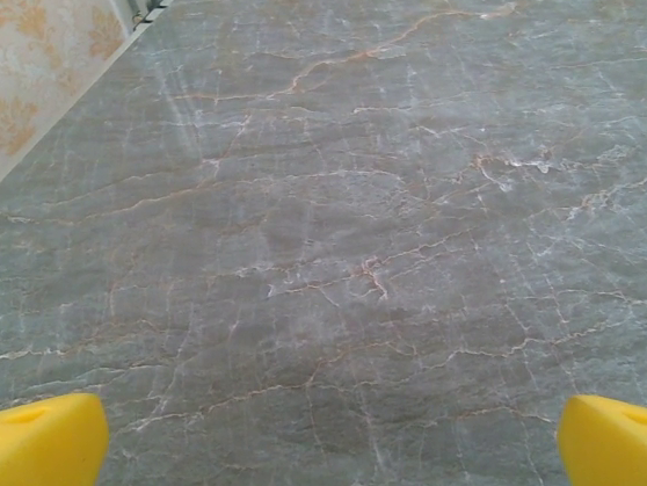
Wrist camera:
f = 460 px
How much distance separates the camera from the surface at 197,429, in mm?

Roughly 163 mm.

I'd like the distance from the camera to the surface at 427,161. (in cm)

Roughly 24.2 cm.

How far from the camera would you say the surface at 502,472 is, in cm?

Roughly 14.5 cm.

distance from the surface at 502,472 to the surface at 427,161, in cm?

Roughly 15.2 cm.

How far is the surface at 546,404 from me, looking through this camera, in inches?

Roughly 6.2 in.

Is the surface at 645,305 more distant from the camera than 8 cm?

Yes.

